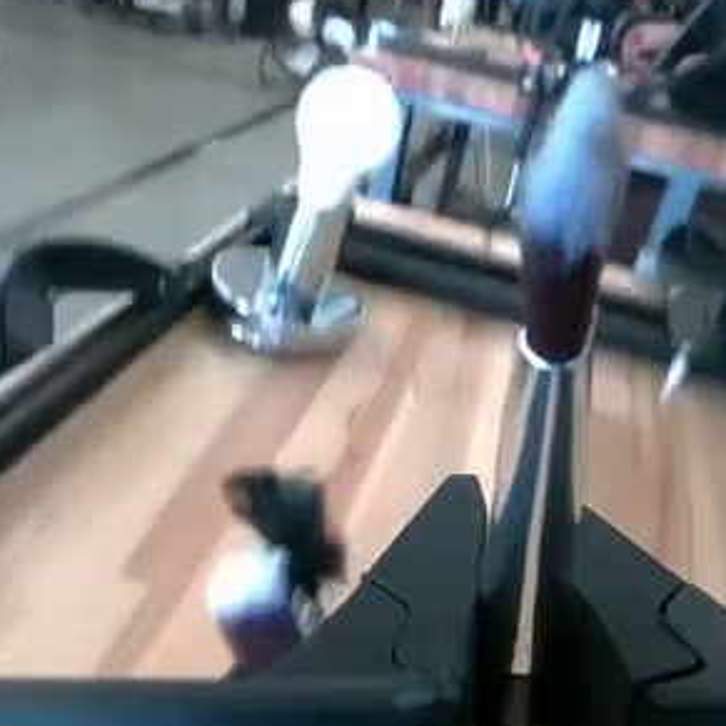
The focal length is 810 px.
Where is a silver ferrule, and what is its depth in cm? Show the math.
Location: (313, 245)
Edge pixels: (287, 315), (322, 208)
Size in the image = sqrt((322 - 287)^2 + (315 - 208)^2) = 113 px
Actual size: about 6.5 cm
Depth = focal length * actual size / size in the image = 810 * 6.5 / 113 = 46.6 cm
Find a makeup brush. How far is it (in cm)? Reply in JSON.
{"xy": [268, 582], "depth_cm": 15.3}
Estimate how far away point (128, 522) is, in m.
0.33
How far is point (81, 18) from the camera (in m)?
4.75
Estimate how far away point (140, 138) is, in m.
3.40
